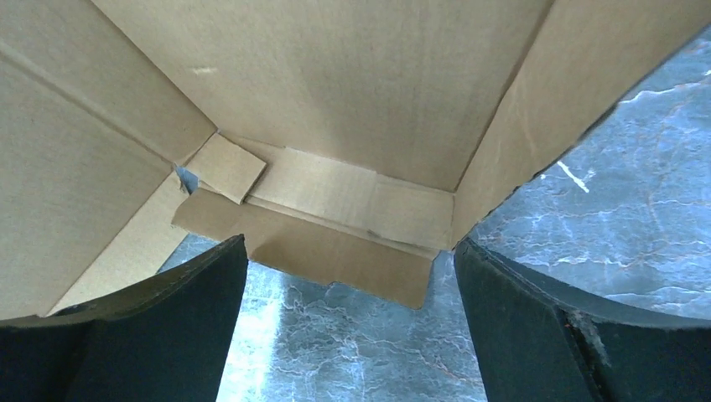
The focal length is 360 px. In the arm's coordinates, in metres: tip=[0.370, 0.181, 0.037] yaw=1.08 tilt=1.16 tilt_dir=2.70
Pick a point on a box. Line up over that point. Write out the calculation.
Box: at (393, 108)
Spot straight below the gripper: (355, 250)
Gap right in the picture ≈ 0.019 m
Gap up in the picture ≈ 0.037 m
Picture right, in the arm's axes = (cos(yaw), sin(yaw)) = (cos(1.08), sin(1.08)) = (0.471, 0.882)
Picture up, in the arm's axes = (-sin(yaw), cos(yaw)) = (-0.882, 0.471)
Move = gap right × picture right + gap up × picture up = 0.019 × (0.471, 0.882) + 0.037 × (-0.882, 0.471) = (-0.024, 0.034) m
Target = tip + move = (0.370, 0.181) + (-0.024, 0.034) = (0.346, 0.215) m
Length of the move = √((-0.024)² + 0.034²) = 0.042 m
Lined up before the move (within 0.02 m)? 0.042 ≥ 0.02, so no
